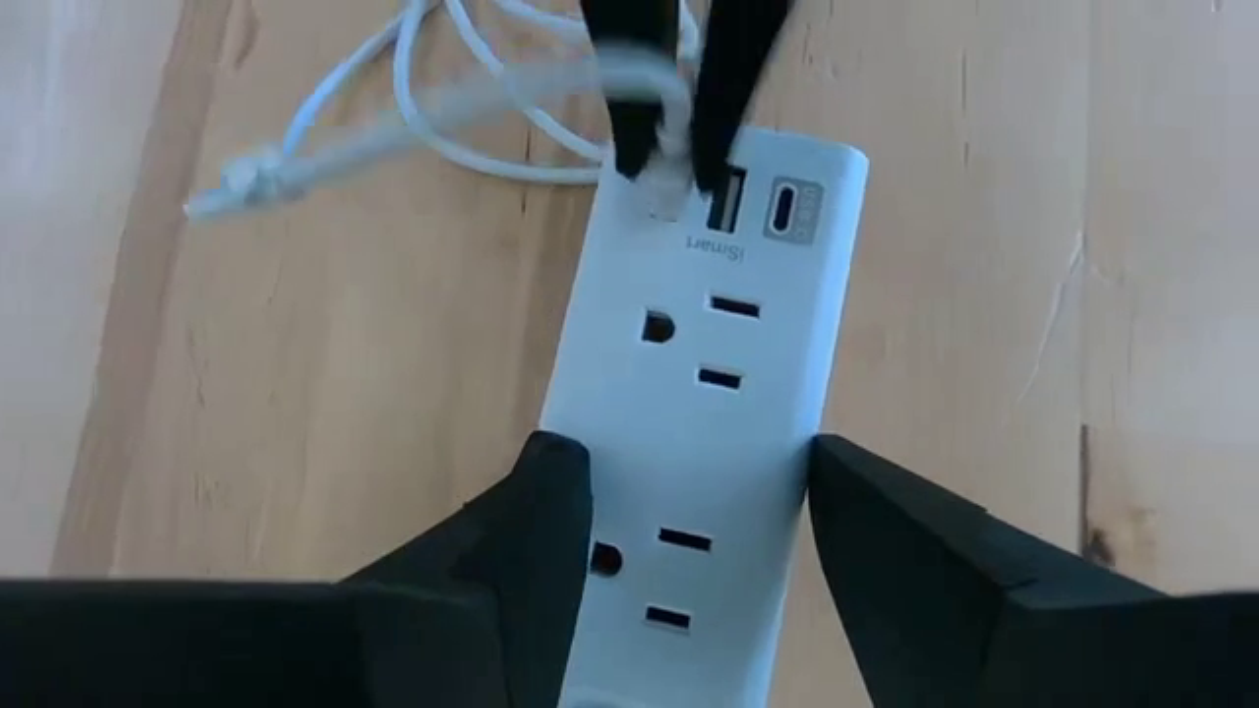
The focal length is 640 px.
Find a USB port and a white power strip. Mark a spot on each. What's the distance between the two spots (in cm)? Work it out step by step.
USB port: pixel (728, 195), depth ≈ 10.1 cm
White power strip: pixel (705, 305), depth ≈ 9.9 cm
Gap in the image plane ≈ 1.8 cm
Depth gap = 10.1 - 9.9 = 0.2 cm
Distance = √(gap in the image plane² + depth gap²) = √(1.8² + 0.2²) = 1.8 cm
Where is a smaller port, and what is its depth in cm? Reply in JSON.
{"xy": [671, 618], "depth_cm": 9.6}
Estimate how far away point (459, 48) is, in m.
0.148
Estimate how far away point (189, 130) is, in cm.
15.0
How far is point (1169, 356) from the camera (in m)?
0.131
